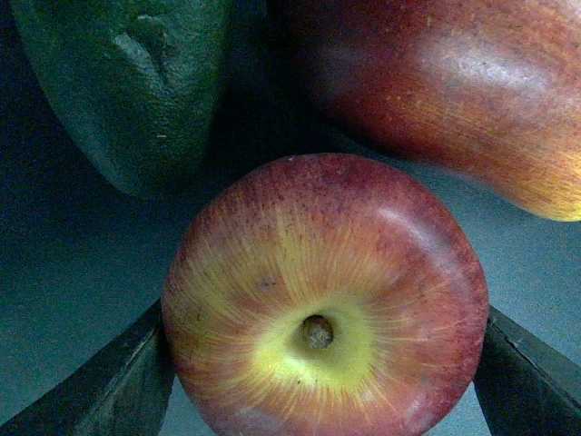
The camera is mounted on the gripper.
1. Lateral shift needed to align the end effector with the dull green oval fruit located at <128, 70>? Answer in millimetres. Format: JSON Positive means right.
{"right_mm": -45}
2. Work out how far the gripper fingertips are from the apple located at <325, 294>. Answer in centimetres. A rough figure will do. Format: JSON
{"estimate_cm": 3}
